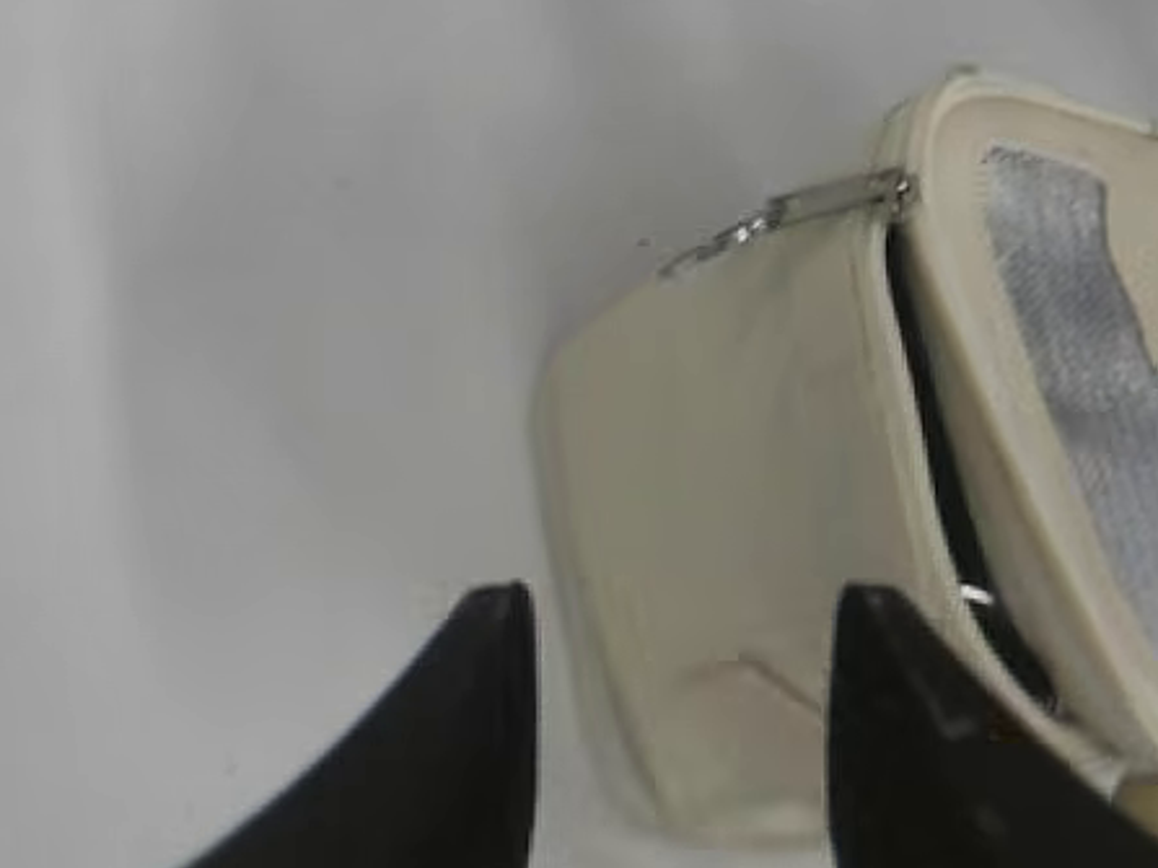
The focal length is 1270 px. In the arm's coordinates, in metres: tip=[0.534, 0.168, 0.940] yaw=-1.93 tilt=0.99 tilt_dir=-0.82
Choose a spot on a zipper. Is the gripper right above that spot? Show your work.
Zipper: at (902, 190)
Where the gripper would land: (155, 853)
Offset right in the picture ≈ 0.085 m
Offset up in the picture ≈ 0.115 m
Picture right, in the arm's axes = (cos(yaw), sin(yaw)) = (cos(-1.93), sin(-1.93)) = (-0.352, -0.936)
Picture up, in the arm's axes = (-sin(yaw), cos(yaw)) = (0.936, -0.352)
Move = offset right × picture right + offset up × picture up = 0.085 × (-0.352, -0.936) + 0.115 × (0.936, -0.352) = (0.078, -0.120) m
Target = tip + move = (0.534, 0.168) + (0.078, -0.120) = (0.612, 0.048) m
Length of the move = √(0.078² + (-0.120)²) = 0.143 m
Lined up (within 0.02 m)? 0.143 ≥ 0.02, so no
